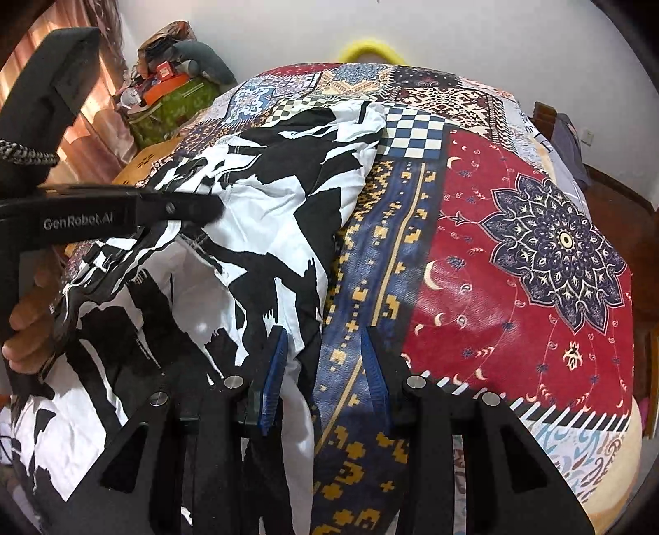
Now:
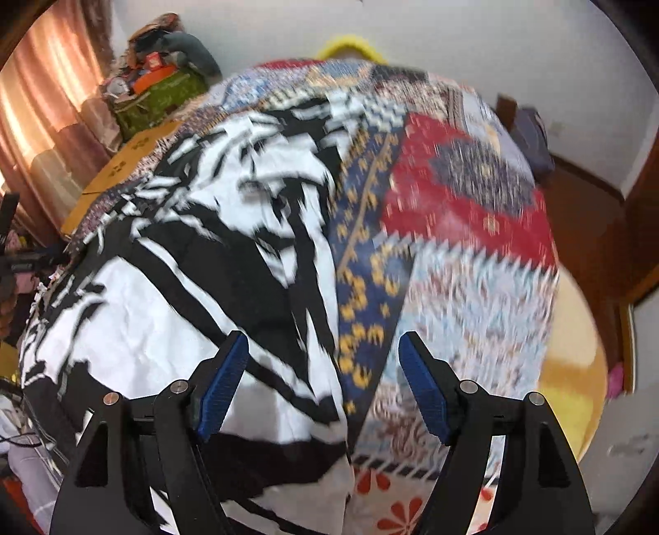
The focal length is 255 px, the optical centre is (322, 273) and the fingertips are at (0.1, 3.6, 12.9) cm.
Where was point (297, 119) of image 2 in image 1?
[289, 139]
